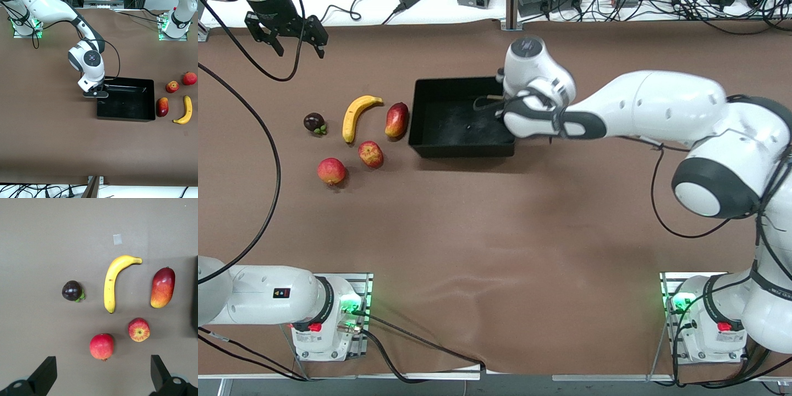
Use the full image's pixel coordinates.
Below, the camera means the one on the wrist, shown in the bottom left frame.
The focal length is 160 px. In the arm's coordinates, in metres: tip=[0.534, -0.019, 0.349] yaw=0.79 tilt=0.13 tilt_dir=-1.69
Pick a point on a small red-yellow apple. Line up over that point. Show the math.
Small red-yellow apple: pixel (139, 329)
Going straight down, the gripper lands at: (122, 299)
Gap right in the picture ≈ 0.051 m
Gap up in the picture ≈ -0.079 m
Picture right, in the arm's axes = (cos(yaw), sin(yaw)) = (cos(0.79), sin(0.79)) = (0.704, 0.710)
Picture up, in the arm's axes = (-sin(yaw), cos(yaw)) = (-0.710, 0.704)
Move = gap right × picture right + gap up × picture up = 0.051 × (0.704, 0.710) + (-0.079) × (-0.710, 0.704) = (0.092, -0.019) m
Goal = tip + move = (0.534, -0.019) + (0.092, -0.019) = (0.626, -0.038) m
Distance to move = √(0.092² + (-0.019)²) = 0.094 m
Lined up before moving (within 0.02 m)? 0.094 ≥ 0.02, so no
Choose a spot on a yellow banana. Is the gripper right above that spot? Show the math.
Yellow banana: pixel (110, 282)
Going straight down, the gripper lands at: (122, 299)
Gap right in the picture ≈ -0.033 m
Gap up in the picture ≈ 0.057 m
Picture right, in the arm's axes = (cos(yaw), sin(yaw)) = (cos(0.79), sin(0.79)) = (0.704, 0.710)
Picture up, in the arm's axes = (-sin(yaw), cos(yaw)) = (-0.710, 0.704)
Move = gap right × picture right + gap up × picture up = -0.033 × (0.704, 0.710) + 0.057 × (-0.710, 0.704) = (-0.064, 0.017) m
Goal = tip + move = (0.534, -0.019) + (-0.064, 0.017) = (0.470, -0.002) m
Distance to move = √((-0.064)² + 0.017²) = 0.066 m
Lined up (within 0.02 m)? 0.066 ≥ 0.02, so no
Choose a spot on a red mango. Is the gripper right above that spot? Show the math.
Red mango: pixel (163, 287)
Going straight down, the gripper lands at: (122, 299)
Gap right in the picture ≈ 0.115 m
Gap up in the picture ≈ 0.043 m
Picture right, in the arm's axes = (cos(yaw), sin(yaw)) = (cos(0.79), sin(0.79)) = (0.704, 0.710)
Picture up, in the arm's axes = (-sin(yaw), cos(yaw)) = (-0.710, 0.704)
Move = gap right × picture right + gap up × picture up = 0.115 × (0.704, 0.710) + 0.043 × (-0.710, 0.704) = (0.050, 0.112) m
Goal = tip + move = (0.534, -0.019) + (0.050, 0.112) = (0.584, 0.093) m
Distance to move = √(0.050² + 0.112²) = 0.123 m
Lined up (within 0.02 m)? 0.123 ≥ 0.02, so no
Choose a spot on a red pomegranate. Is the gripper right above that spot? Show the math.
Red pomegranate: pixel (102, 346)
Going straight down, the gripper lands at: (122, 299)
Gap right in the picture ≈ -0.059 m
Gap up in the picture ≈ -0.131 m
Picture right, in the arm's axes = (cos(yaw), sin(yaw)) = (cos(0.79), sin(0.79)) = (0.704, 0.710)
Picture up, in the arm's axes = (-sin(yaw), cos(yaw)) = (-0.710, 0.704)
Move = gap right × picture right + gap up × picture up = -0.059 × (0.704, 0.710) + (-0.131) × (-0.710, 0.704) = (0.051, -0.134) m
Goal = tip + move = (0.534, -0.019) + (0.051, -0.134) = (0.585, -0.153) m
Distance to move = √(0.051² + (-0.134)²) = 0.143 m
Lined up (within 0.02 m)? 0.143 ≥ 0.02, so no
